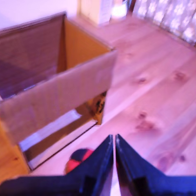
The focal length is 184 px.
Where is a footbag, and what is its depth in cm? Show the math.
Location: (77, 159)
Edge pixels: (65, 167), (88, 148)
Span in the image = √((88 - 65)² + (167 - 148)²) = 30 px
Actual span ≈ 4.6 cm
Distance from the camera = focal length · actual span / span in the image = 184 · 4.6 / 30 = 28.2 cm
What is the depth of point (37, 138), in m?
0.309
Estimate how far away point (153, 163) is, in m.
0.326
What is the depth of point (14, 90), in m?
0.301
